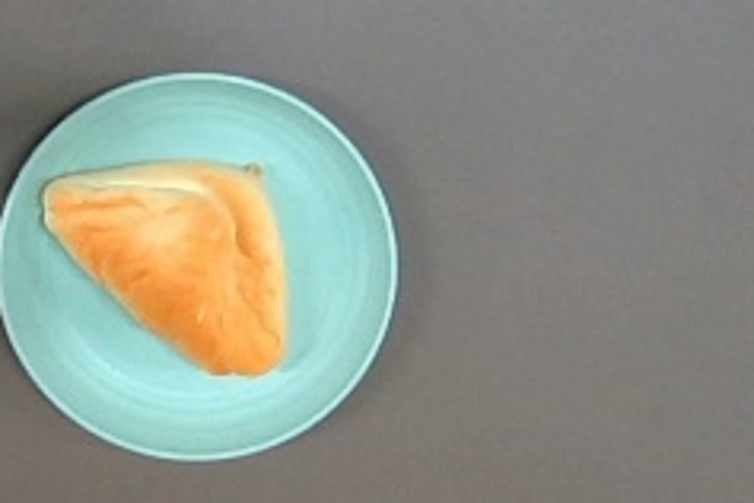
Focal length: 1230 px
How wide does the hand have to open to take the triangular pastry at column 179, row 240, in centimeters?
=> Approx. 9.9 cm.
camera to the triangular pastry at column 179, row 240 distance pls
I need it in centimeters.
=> Approx. 58.3 cm.
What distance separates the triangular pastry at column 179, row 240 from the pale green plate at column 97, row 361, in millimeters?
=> Approx. 93 mm.
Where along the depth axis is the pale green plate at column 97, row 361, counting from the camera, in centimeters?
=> Approx. 63.3 cm.
